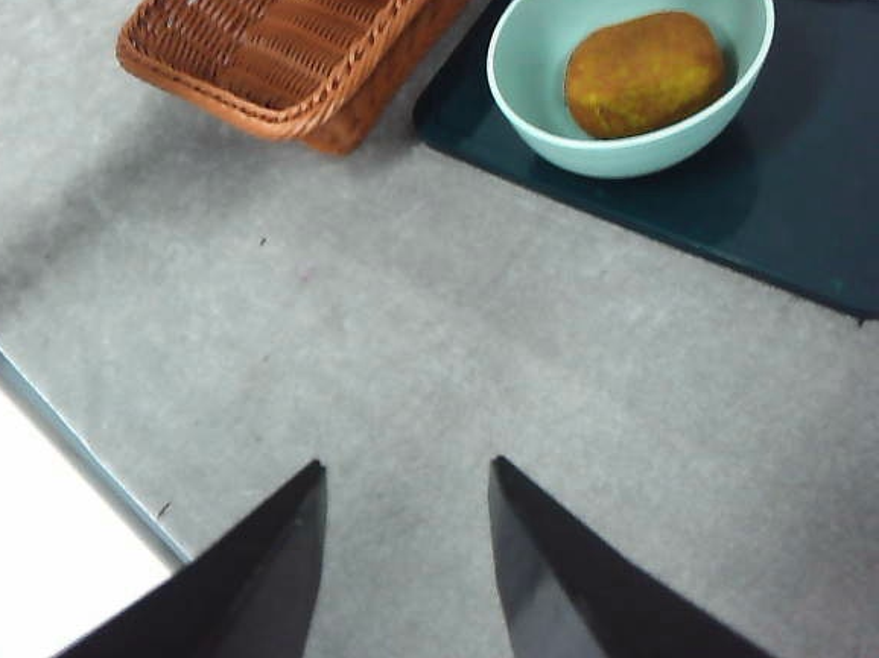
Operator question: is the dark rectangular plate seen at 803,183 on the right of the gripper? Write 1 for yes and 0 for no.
1
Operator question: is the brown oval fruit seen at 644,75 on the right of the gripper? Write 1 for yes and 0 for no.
1
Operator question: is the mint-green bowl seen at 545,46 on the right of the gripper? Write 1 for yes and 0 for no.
1
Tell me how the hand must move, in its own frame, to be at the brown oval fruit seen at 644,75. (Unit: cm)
Move 10.5 centimeters to the right, 6.2 centimeters up and 21.6 centimeters forward.
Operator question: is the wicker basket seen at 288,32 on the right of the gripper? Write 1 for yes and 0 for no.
0
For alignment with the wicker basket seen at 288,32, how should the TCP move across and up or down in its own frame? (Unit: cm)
In gripper coordinates, pointing the fingers straight at the wicker basket seen at 288,32 calls for a shift of 7.8 centimeters to the left and 8.3 centimeters up.
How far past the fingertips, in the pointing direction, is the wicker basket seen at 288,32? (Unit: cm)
39.6 centimeters.
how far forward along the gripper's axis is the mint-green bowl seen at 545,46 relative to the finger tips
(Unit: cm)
About 27.3 centimeters along the axis.
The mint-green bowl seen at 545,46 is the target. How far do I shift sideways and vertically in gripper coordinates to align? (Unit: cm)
To line the gripper up with the mint-green bowl seen at 545,46 in its own frame, it should move 7.1 centimeters to the right and 7.4 centimeters up.
